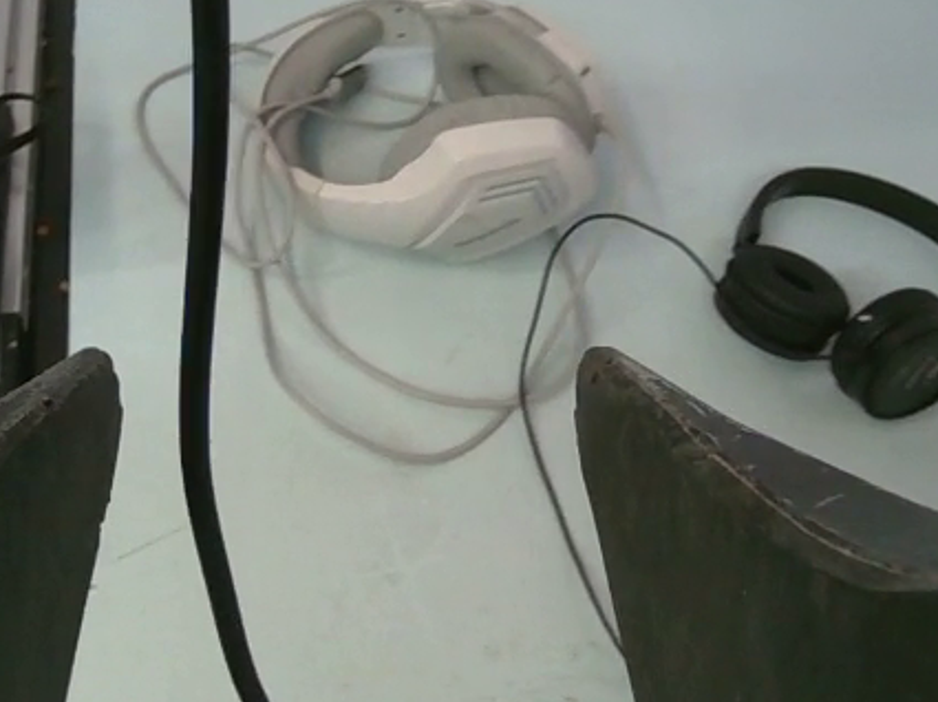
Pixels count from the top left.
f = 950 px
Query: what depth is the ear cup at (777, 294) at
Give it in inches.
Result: ~20.0 in
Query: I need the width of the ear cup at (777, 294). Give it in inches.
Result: ~2.5 in
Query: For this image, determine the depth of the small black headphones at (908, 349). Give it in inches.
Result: ~18.8 in
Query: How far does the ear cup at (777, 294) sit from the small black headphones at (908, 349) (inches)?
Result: ~2.6 in
